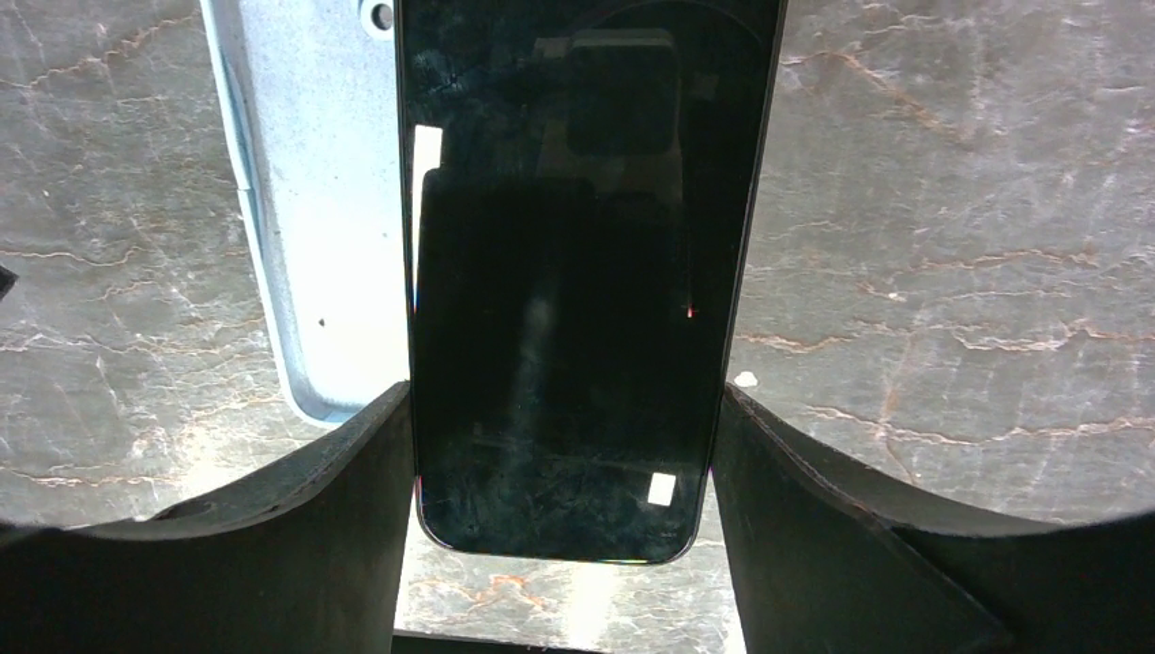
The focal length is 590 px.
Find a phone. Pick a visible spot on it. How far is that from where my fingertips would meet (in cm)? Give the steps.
Where the fingertips would meet: pixel (566, 397), depth ≈ 14.9 cm
Phone: pixel (583, 109), depth ≈ 11.2 cm
Forward = object depth - fingertip depth = 11.2 - 14.9 = -3.7 cm
Right of the fingertips ≈ 0.4 cm
Down from the fingertips ≈ -6.0 cm
Distance = √(forward² + right² + down²) = √((-3.7)² + 0.4² + (-6.0)²) = 7.1 cm
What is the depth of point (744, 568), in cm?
11.7
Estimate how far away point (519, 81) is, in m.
0.11
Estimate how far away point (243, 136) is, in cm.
17.0
